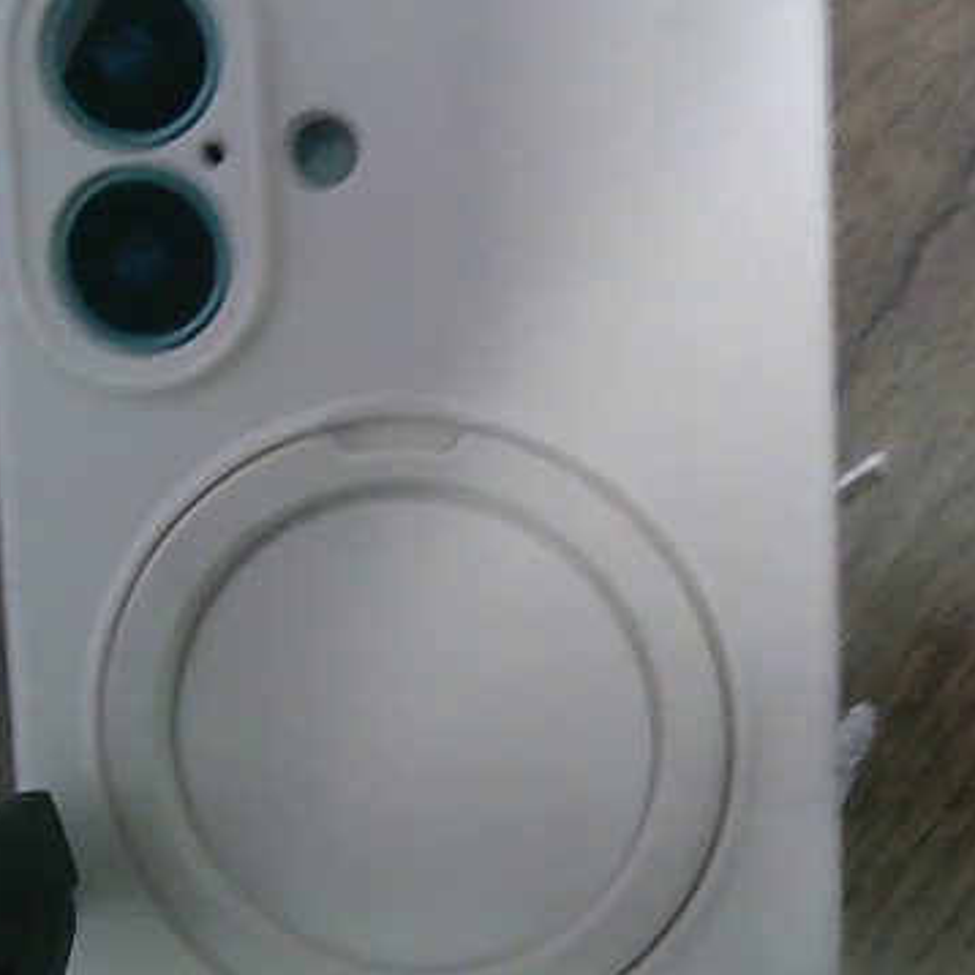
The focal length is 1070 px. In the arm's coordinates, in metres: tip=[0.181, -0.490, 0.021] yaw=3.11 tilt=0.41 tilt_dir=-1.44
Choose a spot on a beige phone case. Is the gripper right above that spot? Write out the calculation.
Beige phone case: pixel (409, 483)
Where the gripper would land: (562, 853)
Gap right in the picture ≈ -0.013 m
Gap up in the picture ≈ 0.033 m
Picture right, in the arm's axes = (cos(yaw), sin(yaw)) = (cos(3.11), sin(3.11)) = (-1.000, 0.032)
Picture up, in the arm's axes = (-sin(yaw), cos(yaw)) = (-0.032, -1.000)
Move = gap right × picture right + gap up × picture up = -0.013 × (-1.000, 0.032) + 0.033 × (-0.032, -1.000) = (0.012, -0.033) m
New position = tip + move = (0.181, -0.490) + (0.012, -0.033) = (0.193, -0.523) m
Distance to move = √(0.012² + (-0.033)²) = 0.035 m
Lined up (within 0.02 m)? 0.035 ≥ 0.02, so no
